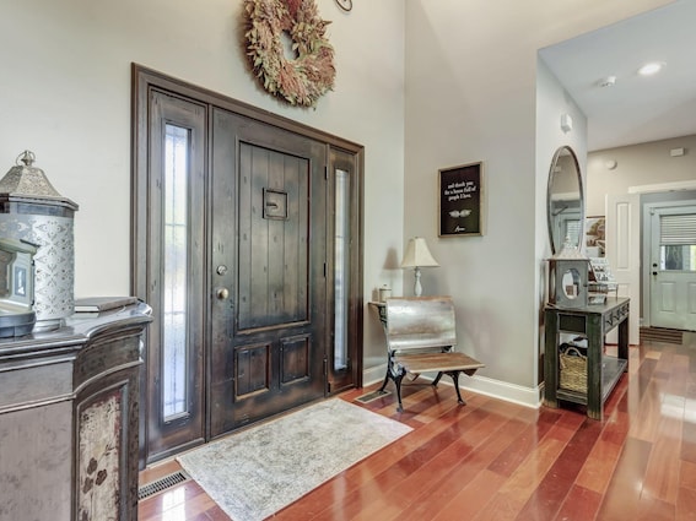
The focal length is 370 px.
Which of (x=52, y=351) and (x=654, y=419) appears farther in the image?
(x=654, y=419)

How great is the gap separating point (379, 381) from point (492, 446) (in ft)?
4.31

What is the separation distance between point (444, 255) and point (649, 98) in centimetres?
259

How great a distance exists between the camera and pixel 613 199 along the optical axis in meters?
5.03

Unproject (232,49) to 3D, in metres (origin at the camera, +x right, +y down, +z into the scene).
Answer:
(-0.73, -1.34, 2.40)

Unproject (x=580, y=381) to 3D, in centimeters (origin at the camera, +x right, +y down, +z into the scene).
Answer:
(172, 90, 271)

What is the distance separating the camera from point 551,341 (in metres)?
2.83

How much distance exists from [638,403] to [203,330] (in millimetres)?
3301

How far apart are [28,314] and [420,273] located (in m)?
3.00

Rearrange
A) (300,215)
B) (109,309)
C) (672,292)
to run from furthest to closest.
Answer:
(672,292) > (300,215) > (109,309)

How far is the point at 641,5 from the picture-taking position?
2.40m

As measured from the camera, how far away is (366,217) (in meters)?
3.35

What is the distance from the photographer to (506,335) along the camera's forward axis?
302cm

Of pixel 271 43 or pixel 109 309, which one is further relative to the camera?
pixel 271 43

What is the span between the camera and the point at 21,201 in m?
1.07

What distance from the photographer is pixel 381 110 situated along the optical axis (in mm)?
3488

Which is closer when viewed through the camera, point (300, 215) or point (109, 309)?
point (109, 309)

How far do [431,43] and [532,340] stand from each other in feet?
9.32

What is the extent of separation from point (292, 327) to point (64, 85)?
1.90 meters

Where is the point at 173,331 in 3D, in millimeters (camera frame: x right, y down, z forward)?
(-1011, 414, 2217)

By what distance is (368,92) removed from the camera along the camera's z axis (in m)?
3.36

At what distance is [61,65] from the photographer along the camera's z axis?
1.79 metres

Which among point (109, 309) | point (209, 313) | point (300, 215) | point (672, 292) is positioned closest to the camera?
point (109, 309)
